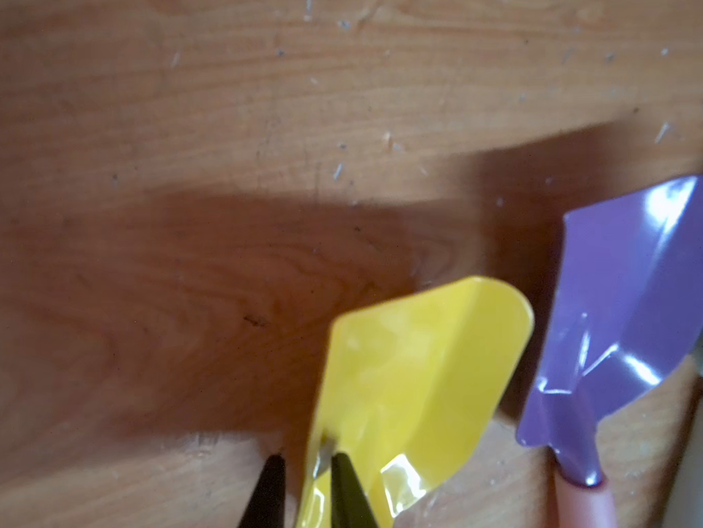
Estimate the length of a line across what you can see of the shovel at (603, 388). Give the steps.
Actual span ≈ 12.5 cm
Opposite edges: (559, 520), (673, 180)
Span in the image = √((673 - 559)² + (520 - 180)²) = 359 px
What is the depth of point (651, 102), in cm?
11.4
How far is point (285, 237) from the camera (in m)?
0.095
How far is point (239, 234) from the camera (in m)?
0.092
